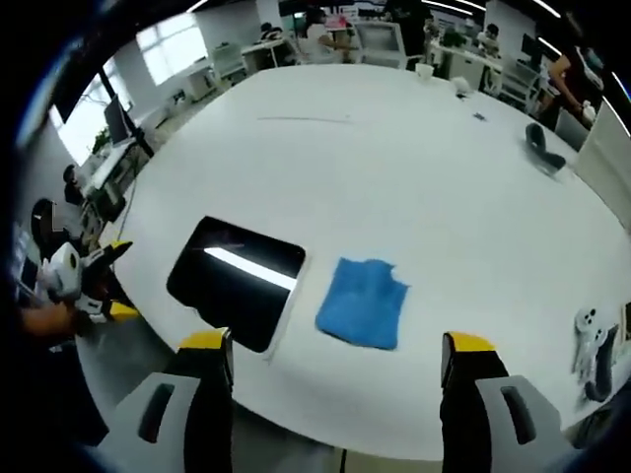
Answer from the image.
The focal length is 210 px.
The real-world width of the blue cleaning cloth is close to 9cm.
